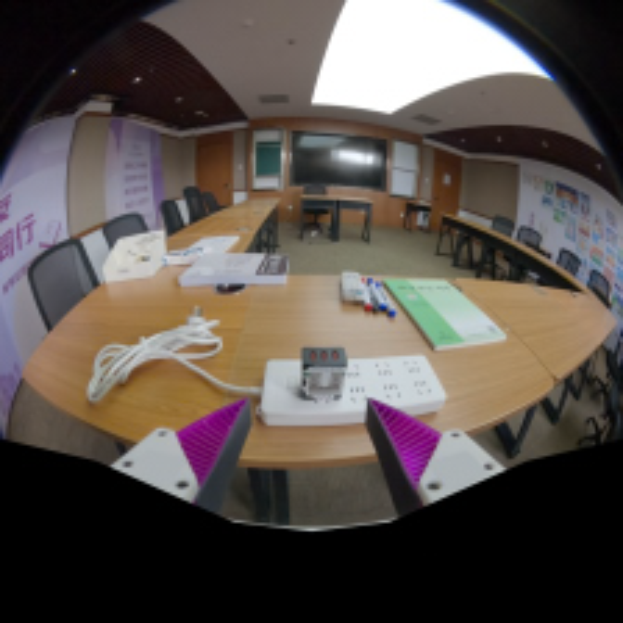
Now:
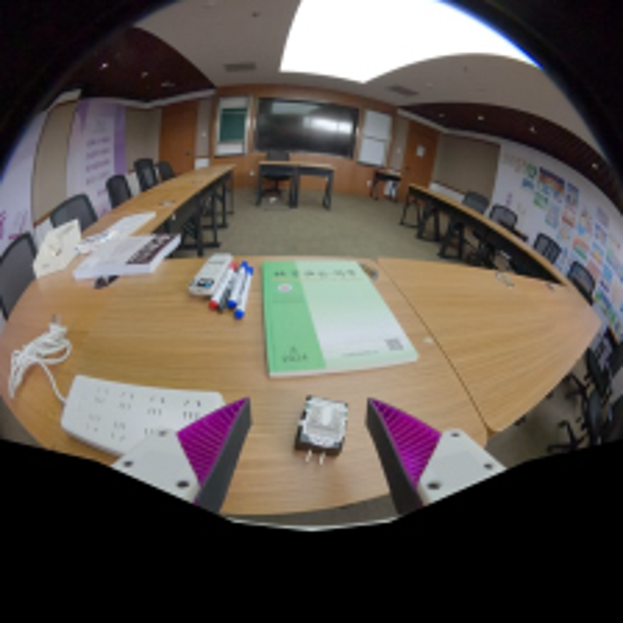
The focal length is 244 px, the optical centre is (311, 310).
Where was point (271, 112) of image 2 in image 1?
[301, 146]
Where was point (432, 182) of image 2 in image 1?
[460, 209]
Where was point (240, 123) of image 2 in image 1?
[276, 157]
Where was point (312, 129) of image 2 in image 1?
[345, 162]
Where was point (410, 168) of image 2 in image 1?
[438, 197]
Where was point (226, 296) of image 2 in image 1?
[375, 301]
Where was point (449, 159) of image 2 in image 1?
[473, 185]
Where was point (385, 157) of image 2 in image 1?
[415, 187]
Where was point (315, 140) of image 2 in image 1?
[348, 173]
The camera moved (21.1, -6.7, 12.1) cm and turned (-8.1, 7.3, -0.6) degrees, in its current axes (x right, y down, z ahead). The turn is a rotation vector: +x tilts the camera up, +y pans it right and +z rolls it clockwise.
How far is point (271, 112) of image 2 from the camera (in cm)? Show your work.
In image 1: (301, 146)
Lens distortion: too large to triangulate
Depth by eye ≈ 391.8 cm
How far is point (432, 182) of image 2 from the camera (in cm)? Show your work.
In image 1: (460, 209)
Lens distortion: too large to triangulate
Depth by eye ≈ 568.5 cm
